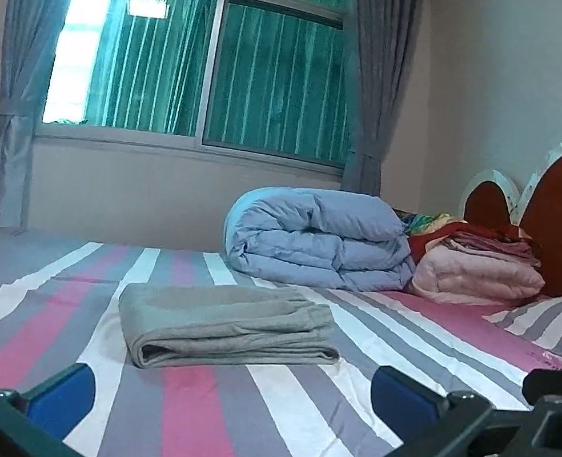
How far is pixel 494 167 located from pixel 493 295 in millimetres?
742

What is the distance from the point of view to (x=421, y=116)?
226.8 cm

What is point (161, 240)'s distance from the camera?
190.3 centimetres

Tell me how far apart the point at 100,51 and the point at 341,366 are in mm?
1945

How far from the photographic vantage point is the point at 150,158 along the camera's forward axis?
188.0 cm

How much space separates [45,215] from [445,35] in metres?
2.287

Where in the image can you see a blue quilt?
[318, 239]

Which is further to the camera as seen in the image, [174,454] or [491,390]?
[491,390]

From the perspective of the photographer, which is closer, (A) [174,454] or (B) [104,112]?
(A) [174,454]

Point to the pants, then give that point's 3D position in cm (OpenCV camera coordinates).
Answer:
[228,326], at (-6.3, 11.7, 49.9)

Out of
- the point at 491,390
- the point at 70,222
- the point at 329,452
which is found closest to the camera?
the point at 329,452

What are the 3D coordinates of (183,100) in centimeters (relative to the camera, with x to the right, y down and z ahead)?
(-46.6, -63.1, 198.1)

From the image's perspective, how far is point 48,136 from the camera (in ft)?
5.625

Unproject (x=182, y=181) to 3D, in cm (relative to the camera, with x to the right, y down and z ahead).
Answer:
(-45.3, -21.9, 193.2)

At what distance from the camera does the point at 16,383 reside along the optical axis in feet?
1.040

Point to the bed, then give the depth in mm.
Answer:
[187,428], 310 mm

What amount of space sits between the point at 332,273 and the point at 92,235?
1.185m

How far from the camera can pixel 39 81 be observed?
160.1 centimetres

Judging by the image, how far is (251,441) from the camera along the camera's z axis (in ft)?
1.013

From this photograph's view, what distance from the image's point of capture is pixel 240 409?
14.46 inches
